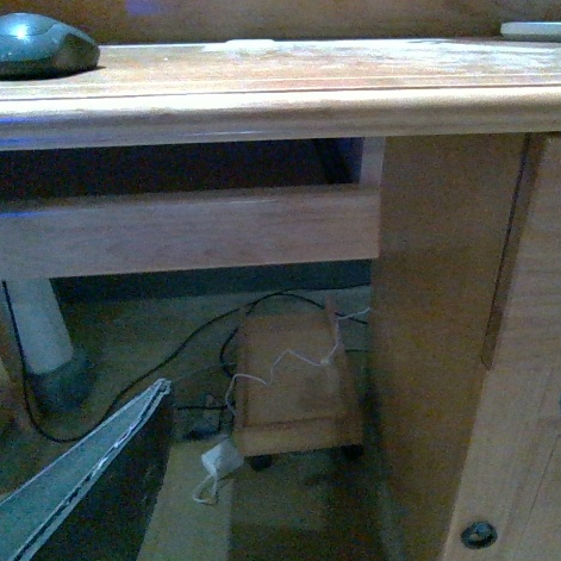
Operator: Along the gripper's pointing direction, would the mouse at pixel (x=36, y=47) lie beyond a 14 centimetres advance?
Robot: yep
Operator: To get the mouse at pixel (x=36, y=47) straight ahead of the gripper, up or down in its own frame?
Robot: up
